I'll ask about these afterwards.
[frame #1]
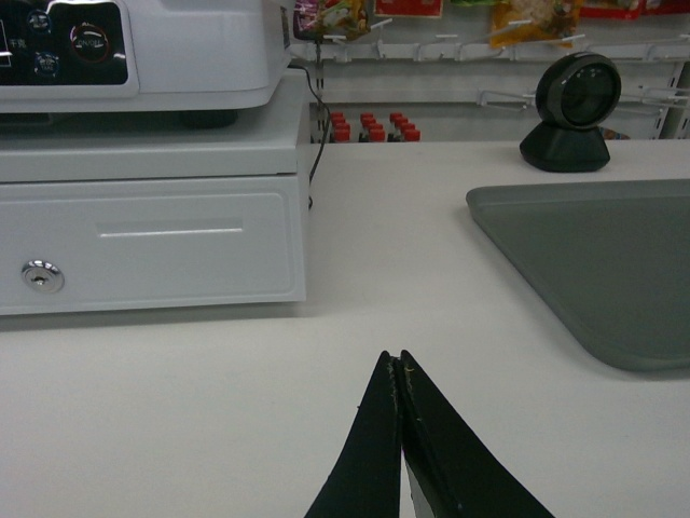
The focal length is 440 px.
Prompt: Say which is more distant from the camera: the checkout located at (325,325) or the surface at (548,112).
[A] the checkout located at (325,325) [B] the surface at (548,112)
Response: B

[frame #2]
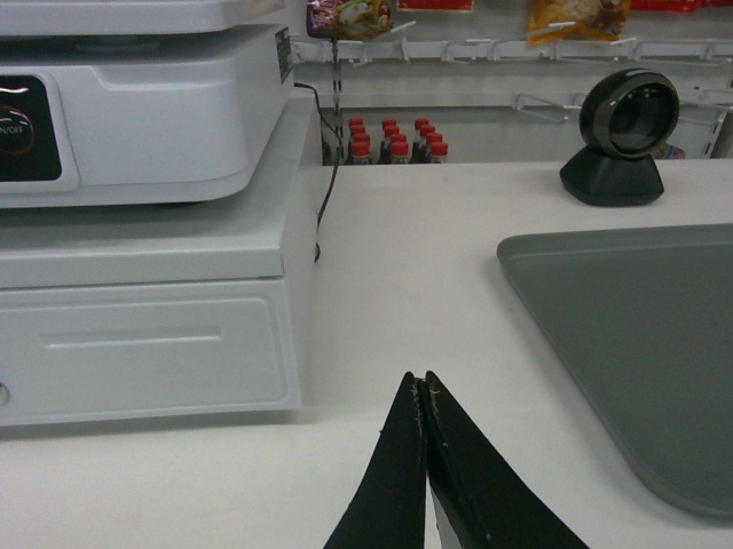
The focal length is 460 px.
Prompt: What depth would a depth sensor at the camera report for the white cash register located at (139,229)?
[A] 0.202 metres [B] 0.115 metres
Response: A

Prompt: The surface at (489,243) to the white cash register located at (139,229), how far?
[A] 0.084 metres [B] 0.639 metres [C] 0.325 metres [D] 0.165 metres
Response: C

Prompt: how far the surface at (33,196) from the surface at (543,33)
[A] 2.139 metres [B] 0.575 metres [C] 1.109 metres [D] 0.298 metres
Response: C

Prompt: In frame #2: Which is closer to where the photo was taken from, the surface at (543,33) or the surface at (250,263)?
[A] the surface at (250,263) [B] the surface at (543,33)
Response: A

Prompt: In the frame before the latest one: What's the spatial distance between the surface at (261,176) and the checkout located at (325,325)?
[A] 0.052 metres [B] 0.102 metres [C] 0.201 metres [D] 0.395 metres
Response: B

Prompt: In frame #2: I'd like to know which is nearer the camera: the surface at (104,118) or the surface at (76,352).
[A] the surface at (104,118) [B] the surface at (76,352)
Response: A

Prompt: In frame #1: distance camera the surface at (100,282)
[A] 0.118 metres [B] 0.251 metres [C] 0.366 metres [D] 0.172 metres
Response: B

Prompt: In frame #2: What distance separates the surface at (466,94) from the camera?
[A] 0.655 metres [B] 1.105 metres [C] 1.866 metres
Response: B

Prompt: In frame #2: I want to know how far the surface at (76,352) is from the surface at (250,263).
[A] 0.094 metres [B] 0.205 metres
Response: A

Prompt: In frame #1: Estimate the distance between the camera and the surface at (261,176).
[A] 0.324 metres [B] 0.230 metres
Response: B

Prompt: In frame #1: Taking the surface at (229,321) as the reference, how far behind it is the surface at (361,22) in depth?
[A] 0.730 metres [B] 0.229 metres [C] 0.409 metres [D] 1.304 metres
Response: A

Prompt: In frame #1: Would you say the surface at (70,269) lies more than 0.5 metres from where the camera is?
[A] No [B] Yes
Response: A

